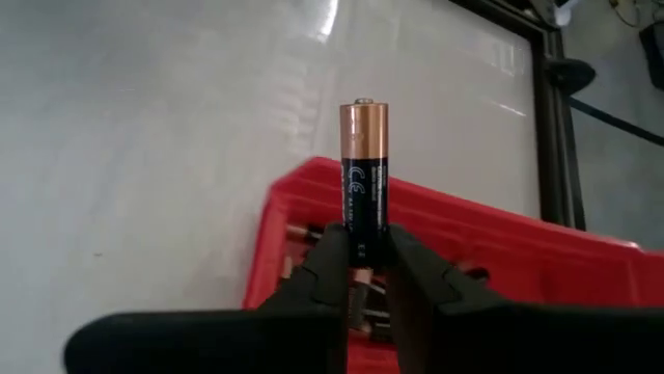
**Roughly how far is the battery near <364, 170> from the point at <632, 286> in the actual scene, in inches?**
Roughly 11.8 inches.

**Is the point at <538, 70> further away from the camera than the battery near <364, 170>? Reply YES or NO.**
YES.

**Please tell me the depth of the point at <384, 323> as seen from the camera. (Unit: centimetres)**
Roughly 25.4 centimetres.

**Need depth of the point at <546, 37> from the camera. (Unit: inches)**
Roughly 17.6 inches.

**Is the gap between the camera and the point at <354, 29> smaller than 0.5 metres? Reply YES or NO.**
YES.

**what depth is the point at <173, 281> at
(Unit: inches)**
Roughly 8.9 inches.

